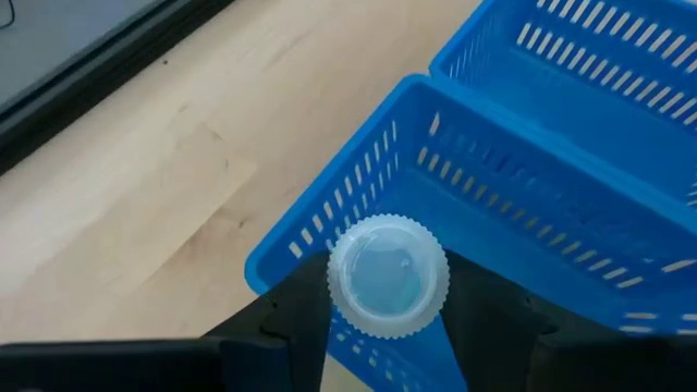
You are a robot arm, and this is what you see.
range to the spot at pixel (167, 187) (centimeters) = 19.7
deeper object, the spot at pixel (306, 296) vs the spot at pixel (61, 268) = spot at pixel (61, 268)
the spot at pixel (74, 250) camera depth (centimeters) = 18.3
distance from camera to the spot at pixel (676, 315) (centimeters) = 13.7
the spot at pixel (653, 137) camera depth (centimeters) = 20.2
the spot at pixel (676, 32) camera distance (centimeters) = 17.5
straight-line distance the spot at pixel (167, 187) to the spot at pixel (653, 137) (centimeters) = 28.0
